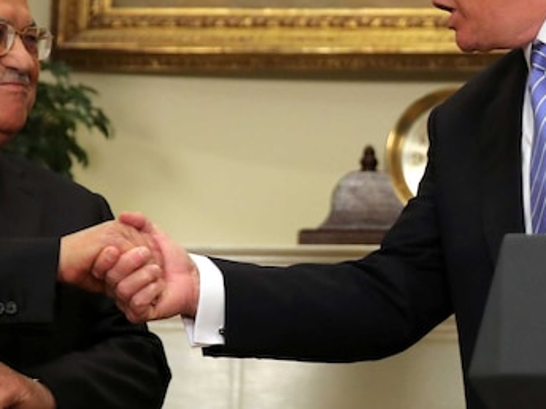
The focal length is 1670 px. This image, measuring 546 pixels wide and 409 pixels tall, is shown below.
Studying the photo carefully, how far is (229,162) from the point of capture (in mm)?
6064

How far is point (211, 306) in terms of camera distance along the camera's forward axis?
2813 millimetres

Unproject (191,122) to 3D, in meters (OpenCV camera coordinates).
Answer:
(-0.30, -0.30, 6.07)

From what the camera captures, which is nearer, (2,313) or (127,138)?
(2,313)

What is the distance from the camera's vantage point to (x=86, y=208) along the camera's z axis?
3.48 meters

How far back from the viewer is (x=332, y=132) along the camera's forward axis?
5.99m

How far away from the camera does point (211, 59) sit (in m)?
5.94

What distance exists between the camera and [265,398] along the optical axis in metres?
5.56

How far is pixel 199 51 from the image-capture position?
5.93 meters

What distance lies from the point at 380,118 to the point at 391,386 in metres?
1.02

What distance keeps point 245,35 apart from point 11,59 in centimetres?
262

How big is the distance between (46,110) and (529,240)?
385cm

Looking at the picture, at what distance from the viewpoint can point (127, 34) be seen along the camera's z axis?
5.97 m

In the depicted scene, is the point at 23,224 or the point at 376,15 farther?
the point at 376,15

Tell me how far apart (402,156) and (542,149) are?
3025mm

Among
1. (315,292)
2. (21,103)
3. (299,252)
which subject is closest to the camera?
(315,292)

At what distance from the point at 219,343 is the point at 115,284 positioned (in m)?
0.22

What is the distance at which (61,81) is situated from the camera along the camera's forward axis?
5866 millimetres

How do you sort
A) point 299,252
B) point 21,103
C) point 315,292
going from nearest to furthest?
point 315,292 → point 21,103 → point 299,252

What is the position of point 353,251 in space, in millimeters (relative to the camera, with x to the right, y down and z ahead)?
(261, 153, 5429)

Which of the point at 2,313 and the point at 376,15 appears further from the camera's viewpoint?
the point at 376,15

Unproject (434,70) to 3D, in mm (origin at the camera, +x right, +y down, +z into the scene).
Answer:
(565, -471, 5823)

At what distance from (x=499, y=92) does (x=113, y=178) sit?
3.26 meters
